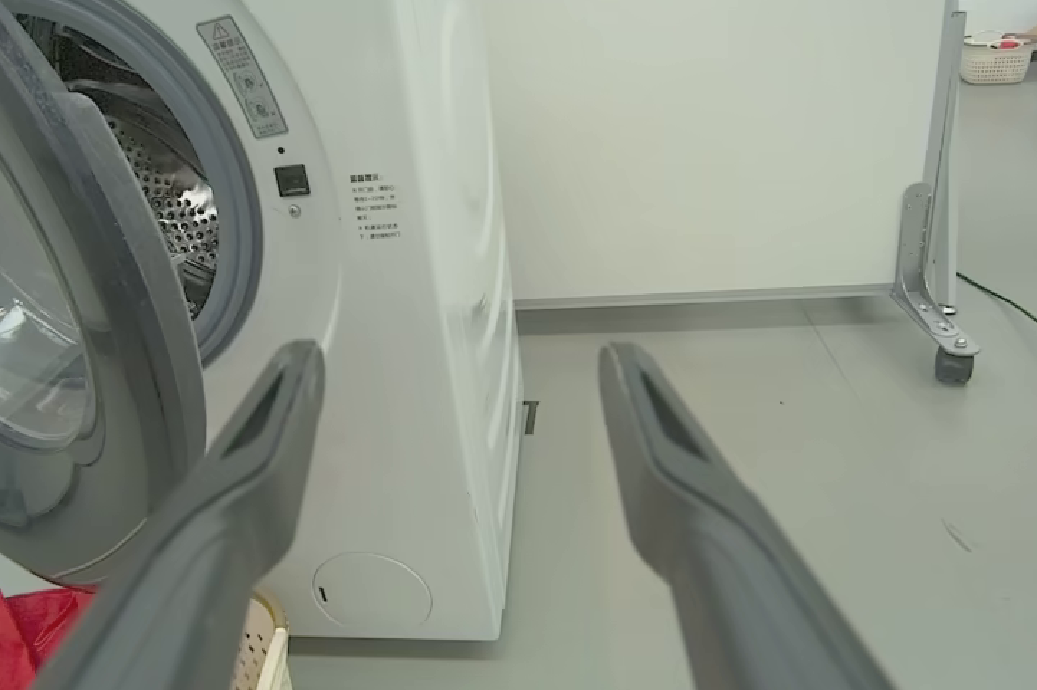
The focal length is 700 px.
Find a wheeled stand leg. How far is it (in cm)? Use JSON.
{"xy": [911, 293], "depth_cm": 109.6}
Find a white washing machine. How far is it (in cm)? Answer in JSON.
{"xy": [213, 16], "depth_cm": 45.6}
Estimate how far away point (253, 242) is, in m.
0.54
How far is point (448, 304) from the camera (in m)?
0.53
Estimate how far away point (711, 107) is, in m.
1.03
